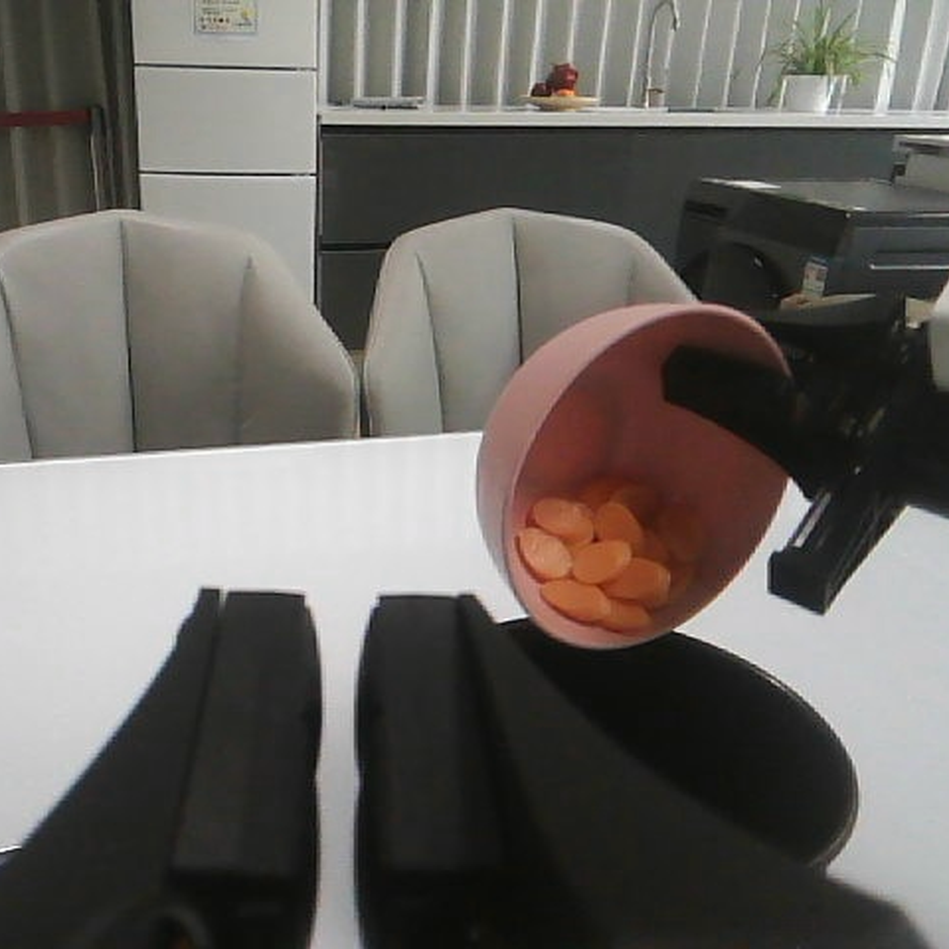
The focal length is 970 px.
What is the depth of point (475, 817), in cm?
8.4
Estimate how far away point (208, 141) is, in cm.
306.1
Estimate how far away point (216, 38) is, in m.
2.96
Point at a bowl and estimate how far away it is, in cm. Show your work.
Location: (582, 414)
Edges: (628, 646), (634, 306)
Size in the image = √((634 - 628)² + (646 - 306)²) = 340 px
Actual size ≈ 12.7 cm
Depth = focal length × actual size / size in the image = 970 × 12.7 / 340 = 36.2 cm
